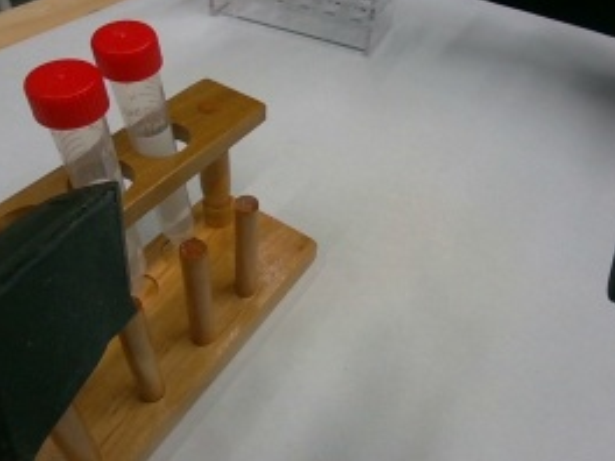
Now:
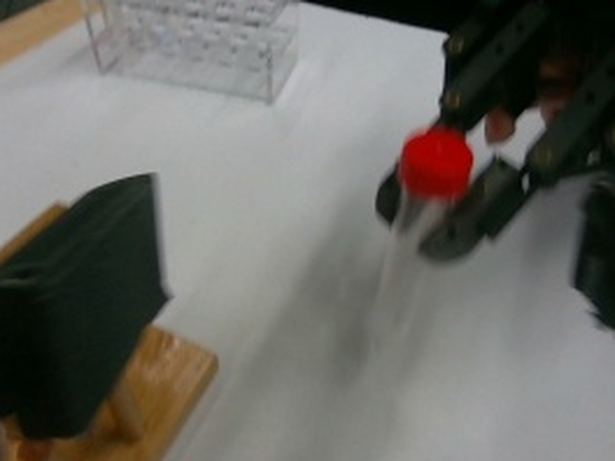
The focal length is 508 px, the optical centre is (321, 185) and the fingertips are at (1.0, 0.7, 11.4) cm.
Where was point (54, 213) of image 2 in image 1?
[204, 83]
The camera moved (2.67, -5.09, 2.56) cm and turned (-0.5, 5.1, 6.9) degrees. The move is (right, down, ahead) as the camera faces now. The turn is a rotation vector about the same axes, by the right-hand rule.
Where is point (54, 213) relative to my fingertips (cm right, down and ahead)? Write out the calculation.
Match in image 1: (204, 83)
Lens distortion: small
With the camera's turn undone = (204, 83) rotated by (0.5, -5.1, -6.9) degrees = (143, 94)
Shift in y = 94 - 213 = -119 px
Pixels from centre = 94 - 185 = -91 px
Depth = (focal length * move down - pixels from centre * move ahead) / shift = (508 * (-5.09) - (-91) * 2.56) / (-119) = (-2585.72 - (-232.96)) / (-119) = -2352.76 / (-119) = 19.8 cm
Right of the camera = (x - centre x) * depth / focal length = (54 - 321) * 19.8 / 508 = -10.4 cm
Down from the camera = (y - centre y) * depth / focal length = (213 - 185) * 19.8 / 508 = 1.1 cm
From the fingertips = (right, down, depth) - fingertips = (-10.4, 1.1, 19.8) - (1.0, 0.7, 11.4) = (-11.4, 0.4, 8.4) cm
Between the fingers? no
